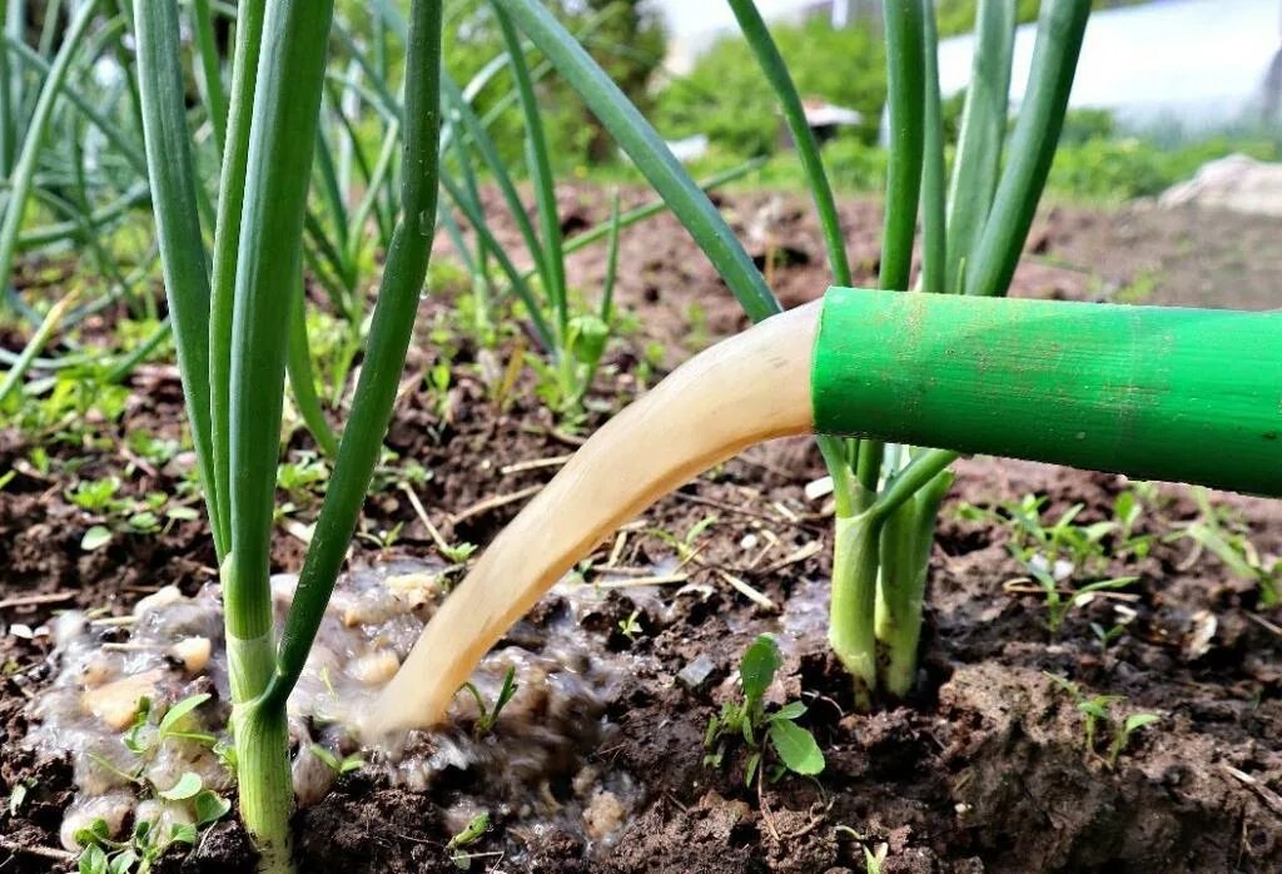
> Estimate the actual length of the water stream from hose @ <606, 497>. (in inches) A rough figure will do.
Approximately 5 in.
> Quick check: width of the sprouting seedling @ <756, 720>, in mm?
Approximately 23 mm.
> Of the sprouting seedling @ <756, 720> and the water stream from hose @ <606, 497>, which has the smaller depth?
The water stream from hose.
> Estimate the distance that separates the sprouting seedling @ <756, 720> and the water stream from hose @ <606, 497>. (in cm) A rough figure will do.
Approximately 8 cm.
